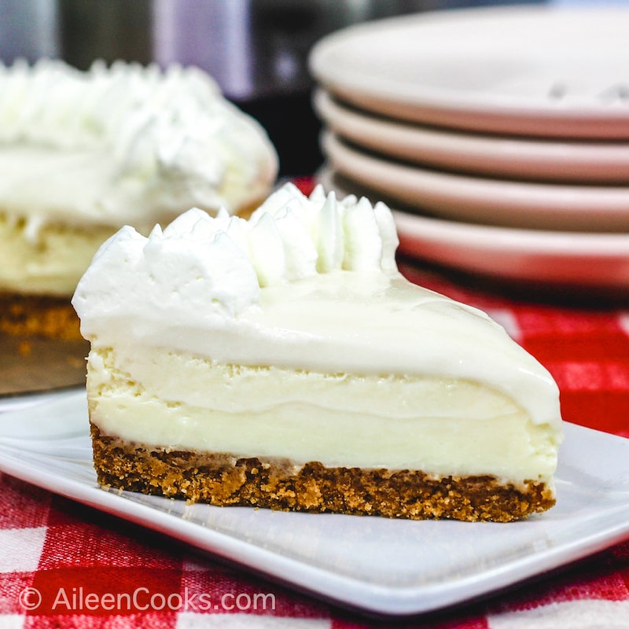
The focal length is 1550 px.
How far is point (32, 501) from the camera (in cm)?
30.7
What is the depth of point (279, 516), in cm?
29.5
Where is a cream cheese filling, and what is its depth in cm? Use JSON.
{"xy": [315, 417], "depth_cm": 30.0}
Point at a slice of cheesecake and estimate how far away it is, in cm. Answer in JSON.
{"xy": [305, 373], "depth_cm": 29.8}
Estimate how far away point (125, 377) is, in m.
0.306
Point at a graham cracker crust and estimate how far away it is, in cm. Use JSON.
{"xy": [310, 485], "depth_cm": 30.1}
